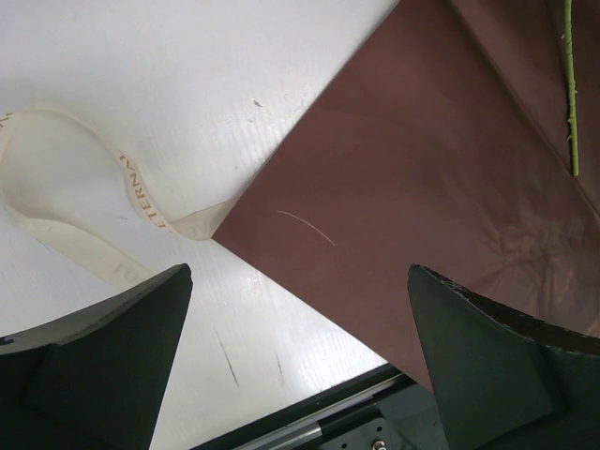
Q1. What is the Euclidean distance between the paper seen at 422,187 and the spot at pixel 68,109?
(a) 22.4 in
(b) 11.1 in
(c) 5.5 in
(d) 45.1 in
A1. b

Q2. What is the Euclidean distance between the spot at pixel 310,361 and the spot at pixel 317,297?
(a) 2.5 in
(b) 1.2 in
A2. a

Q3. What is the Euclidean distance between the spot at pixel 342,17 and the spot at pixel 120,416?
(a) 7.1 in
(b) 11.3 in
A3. b

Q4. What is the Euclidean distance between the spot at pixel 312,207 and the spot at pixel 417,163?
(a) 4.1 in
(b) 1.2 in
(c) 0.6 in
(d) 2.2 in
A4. a

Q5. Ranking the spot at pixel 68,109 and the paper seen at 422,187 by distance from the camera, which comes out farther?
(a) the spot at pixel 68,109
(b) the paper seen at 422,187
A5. b

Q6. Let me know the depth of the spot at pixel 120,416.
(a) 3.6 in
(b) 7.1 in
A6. a

